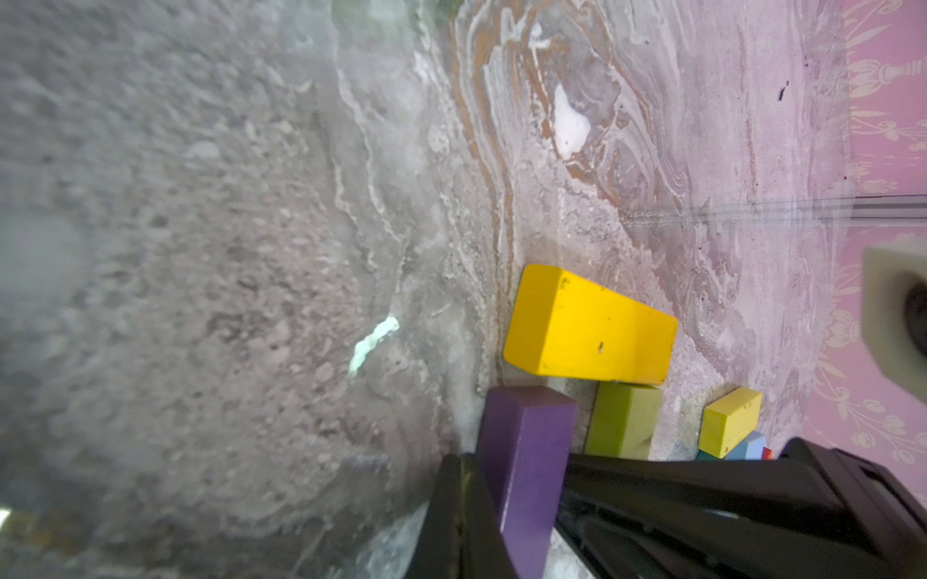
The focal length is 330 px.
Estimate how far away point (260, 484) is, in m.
0.07
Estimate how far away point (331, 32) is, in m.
0.07
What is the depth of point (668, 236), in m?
0.16
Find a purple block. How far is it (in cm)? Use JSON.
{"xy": [526, 435], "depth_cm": 9.2}
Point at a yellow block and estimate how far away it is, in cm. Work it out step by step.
Position in the image: (581, 332)
Edge pixels: (581, 378), (603, 288)
Apparent span = sqrt((603 - 581)^2 + (378 - 288)^2) = 93 px
Physical span: about 2.8 cm
Depth = focal length * physical span / apparent span = 330 * 2.8 / 93 = 9.9 cm
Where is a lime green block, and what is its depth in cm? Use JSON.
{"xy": [625, 411], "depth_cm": 13.0}
